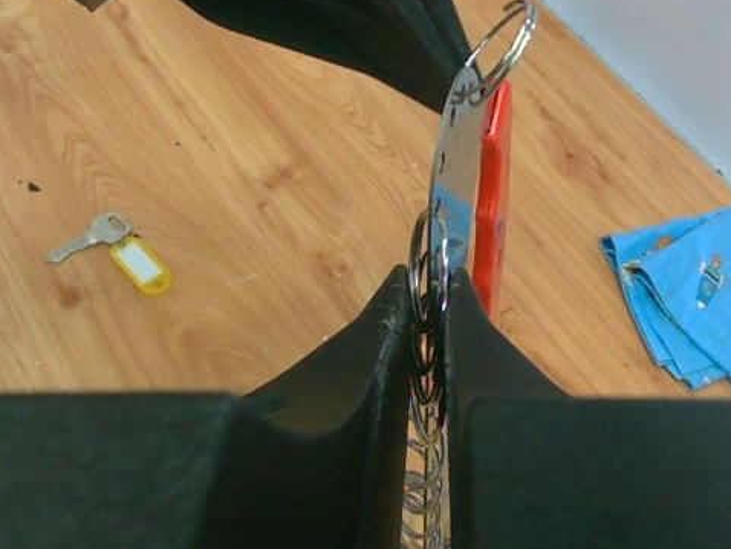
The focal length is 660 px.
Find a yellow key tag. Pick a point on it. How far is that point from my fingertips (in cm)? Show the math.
Where the fingertips would meet: pixel (430, 283), depth: about 14.9 cm
Yellow key tag: pixel (136, 260), depth: about 43.7 cm
Ahead = object depth - fingertip depth = 43.7 - 14.9 = 28.8 cm
Right of the fingertips: about -20.8 cm
Down from the fingertips: about 2.3 cm
Total distance = sqrt(ahead^2 + right^2 + down^2) = sqrt(28.8^2 + (-20.8)^2 + 2.3^2) = 35.6 cm
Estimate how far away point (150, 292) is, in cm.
42.8
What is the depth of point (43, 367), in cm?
38.2
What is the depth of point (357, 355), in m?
0.092
